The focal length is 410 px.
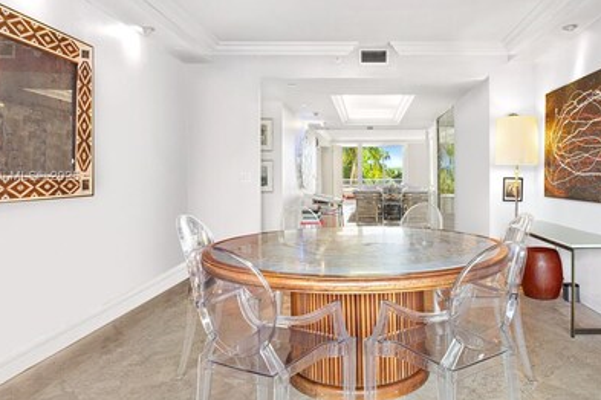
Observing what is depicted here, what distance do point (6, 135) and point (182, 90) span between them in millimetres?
2291

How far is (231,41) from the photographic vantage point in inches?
176

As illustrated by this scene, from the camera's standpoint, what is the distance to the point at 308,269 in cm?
174

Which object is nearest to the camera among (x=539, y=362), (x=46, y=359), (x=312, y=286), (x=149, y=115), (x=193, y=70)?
(x=312, y=286)

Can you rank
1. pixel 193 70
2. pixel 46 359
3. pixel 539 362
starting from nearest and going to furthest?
1. pixel 539 362
2. pixel 46 359
3. pixel 193 70

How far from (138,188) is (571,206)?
3.88m

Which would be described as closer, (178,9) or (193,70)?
(178,9)

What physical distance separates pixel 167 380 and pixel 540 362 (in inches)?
84.5

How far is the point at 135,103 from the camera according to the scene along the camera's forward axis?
382 centimetres

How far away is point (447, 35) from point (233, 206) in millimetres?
2985

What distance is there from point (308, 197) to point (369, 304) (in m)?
6.54

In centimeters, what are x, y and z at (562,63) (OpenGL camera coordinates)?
(248, 130, -340)

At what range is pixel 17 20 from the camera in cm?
257

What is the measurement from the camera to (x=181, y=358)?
2623 mm

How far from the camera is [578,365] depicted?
2.19 metres

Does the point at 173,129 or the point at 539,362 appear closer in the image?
the point at 539,362

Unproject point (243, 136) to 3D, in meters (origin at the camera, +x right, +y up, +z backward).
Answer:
(-0.59, 0.73, -4.72)

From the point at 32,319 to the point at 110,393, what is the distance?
31.7 inches

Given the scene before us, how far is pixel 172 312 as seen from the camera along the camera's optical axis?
3641mm

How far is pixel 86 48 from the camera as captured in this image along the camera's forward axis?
10.4ft

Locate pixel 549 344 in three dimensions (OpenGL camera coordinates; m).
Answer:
(1.66, -0.96, -2.49)

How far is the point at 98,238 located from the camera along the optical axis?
3.40 m

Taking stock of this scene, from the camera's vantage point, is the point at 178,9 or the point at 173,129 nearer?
the point at 178,9
